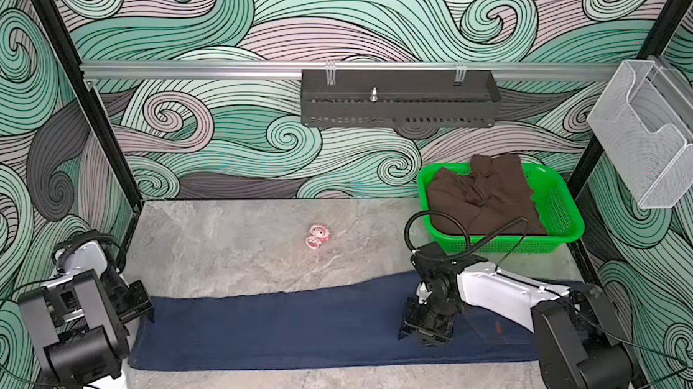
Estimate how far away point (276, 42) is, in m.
0.967
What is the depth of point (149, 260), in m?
1.111
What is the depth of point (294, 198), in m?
1.289
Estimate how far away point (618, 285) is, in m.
1.075
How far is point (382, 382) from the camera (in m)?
0.912
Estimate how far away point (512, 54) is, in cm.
98.0
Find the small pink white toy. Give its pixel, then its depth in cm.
(318, 233), 113.4 cm
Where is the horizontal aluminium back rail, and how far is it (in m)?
(367, 71), 0.947 m
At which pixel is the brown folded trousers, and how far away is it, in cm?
(488, 199), 115.7 cm
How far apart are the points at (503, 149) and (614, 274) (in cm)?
40.7
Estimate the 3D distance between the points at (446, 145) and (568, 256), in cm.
41.5
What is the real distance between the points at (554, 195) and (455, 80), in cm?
43.5
